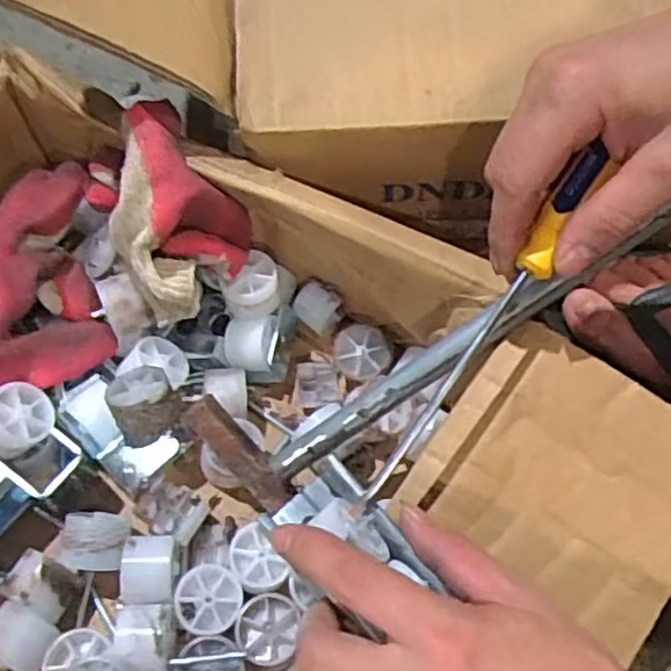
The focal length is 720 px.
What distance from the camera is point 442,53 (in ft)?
1.286

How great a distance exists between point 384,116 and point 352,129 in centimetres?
1.8

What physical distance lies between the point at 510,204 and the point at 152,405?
0.209 meters

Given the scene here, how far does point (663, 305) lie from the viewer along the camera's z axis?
17.65 inches

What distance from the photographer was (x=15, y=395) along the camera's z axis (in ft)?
1.282

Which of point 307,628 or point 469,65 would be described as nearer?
point 307,628

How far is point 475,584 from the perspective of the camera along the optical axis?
28.7cm

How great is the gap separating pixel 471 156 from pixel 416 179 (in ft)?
0.112

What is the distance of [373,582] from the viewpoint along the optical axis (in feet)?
0.868

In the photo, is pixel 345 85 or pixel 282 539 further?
pixel 345 85

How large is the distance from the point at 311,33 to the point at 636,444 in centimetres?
27.6

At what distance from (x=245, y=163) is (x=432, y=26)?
12.9 centimetres

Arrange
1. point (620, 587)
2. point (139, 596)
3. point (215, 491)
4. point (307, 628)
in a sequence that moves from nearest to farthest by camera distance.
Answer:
1. point (307, 628)
2. point (620, 587)
3. point (139, 596)
4. point (215, 491)

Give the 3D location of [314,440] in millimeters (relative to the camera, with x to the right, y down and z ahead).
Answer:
(-11, 56, 380)

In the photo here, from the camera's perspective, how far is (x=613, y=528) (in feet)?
1.131

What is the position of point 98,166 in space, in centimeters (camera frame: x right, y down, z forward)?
(-14.3, -10.2, 43.3)

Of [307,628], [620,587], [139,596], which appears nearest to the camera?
[307,628]

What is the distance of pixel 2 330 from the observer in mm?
391

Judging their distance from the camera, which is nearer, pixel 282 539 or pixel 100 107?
pixel 282 539

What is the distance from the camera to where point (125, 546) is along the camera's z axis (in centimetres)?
38.0

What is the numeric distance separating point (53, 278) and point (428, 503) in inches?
9.95

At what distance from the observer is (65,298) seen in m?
0.425

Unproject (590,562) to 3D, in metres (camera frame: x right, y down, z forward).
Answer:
(0.122, 0.109, 0.344)
